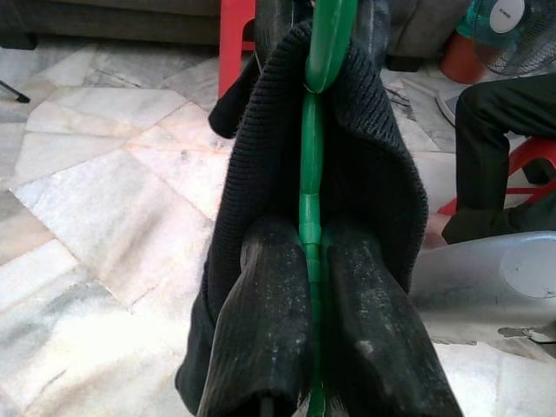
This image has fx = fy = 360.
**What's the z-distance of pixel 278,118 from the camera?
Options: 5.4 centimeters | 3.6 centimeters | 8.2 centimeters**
8.2 centimeters

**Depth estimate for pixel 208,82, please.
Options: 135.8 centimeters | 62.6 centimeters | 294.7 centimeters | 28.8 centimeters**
135.8 centimeters

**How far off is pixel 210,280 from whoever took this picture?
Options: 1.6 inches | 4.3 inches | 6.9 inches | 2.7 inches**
4.3 inches

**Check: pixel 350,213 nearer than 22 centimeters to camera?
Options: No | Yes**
Yes

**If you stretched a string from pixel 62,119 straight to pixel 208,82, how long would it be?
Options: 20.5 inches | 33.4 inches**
20.5 inches

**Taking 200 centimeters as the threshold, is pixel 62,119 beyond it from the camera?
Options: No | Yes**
No

